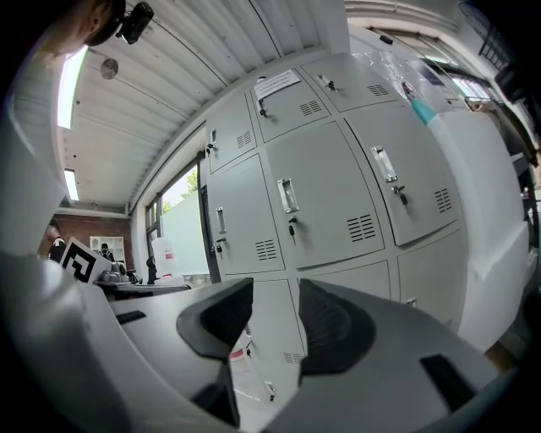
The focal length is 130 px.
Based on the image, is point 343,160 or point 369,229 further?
point 343,160

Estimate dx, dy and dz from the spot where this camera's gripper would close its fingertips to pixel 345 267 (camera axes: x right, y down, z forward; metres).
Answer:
(0.199, 0.082, 0.199)

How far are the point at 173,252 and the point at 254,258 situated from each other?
1475mm

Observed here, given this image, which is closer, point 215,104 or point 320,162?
point 320,162

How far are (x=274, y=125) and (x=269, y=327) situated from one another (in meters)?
0.75

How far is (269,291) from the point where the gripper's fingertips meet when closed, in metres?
0.34

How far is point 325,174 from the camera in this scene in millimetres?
343

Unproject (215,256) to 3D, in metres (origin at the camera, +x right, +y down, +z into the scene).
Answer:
(-0.734, 0.488, 1.476)

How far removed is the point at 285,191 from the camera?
0.39 m

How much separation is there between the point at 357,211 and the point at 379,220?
65 millimetres

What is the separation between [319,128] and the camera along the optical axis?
0.36 m

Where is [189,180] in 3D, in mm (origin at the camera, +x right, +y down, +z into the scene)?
(-1425, -627, 1892)

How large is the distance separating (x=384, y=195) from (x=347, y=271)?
22.8cm

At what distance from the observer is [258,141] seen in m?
0.45

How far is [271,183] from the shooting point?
0.41 meters

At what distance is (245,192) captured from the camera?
451 mm

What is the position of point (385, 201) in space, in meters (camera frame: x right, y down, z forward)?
(0.296, -0.042, 0.273)

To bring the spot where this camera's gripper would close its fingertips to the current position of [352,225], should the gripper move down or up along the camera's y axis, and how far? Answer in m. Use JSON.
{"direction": "up", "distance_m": 0.032}

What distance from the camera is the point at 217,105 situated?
46.25 inches

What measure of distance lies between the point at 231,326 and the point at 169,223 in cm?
288.5

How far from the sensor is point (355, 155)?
1.020 feet

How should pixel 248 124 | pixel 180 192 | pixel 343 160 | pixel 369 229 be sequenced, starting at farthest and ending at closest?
pixel 180 192 > pixel 248 124 > pixel 343 160 > pixel 369 229

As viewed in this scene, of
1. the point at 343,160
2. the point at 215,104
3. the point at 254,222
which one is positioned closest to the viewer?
the point at 343,160

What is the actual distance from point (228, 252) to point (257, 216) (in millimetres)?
185

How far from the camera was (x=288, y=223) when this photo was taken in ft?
1.24

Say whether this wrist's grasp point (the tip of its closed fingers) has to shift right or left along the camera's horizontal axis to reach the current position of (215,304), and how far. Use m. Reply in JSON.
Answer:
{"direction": "left", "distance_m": 0.023}

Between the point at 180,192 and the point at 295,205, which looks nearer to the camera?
the point at 295,205
